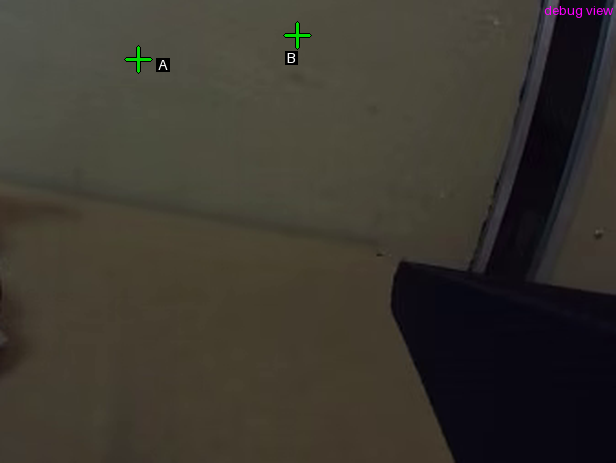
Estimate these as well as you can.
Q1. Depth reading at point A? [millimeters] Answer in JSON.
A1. {"value_mm": 518}

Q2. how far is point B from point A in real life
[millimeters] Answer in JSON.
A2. {"value_mm": 143}

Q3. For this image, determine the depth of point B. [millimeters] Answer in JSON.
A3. {"value_mm": 540}

